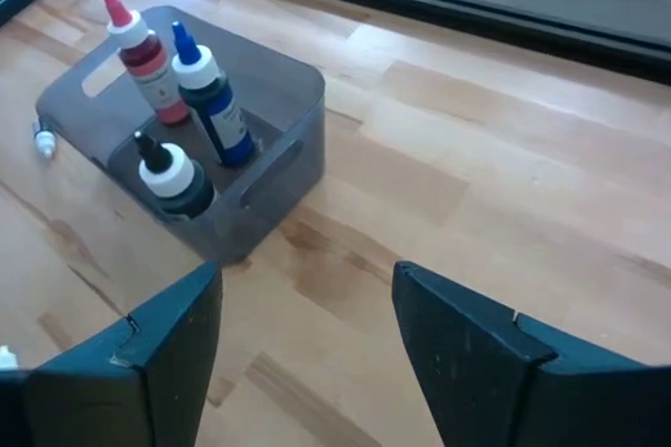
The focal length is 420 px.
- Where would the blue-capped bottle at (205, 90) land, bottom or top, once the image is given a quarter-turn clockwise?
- top
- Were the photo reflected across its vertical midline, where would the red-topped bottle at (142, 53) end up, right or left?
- right
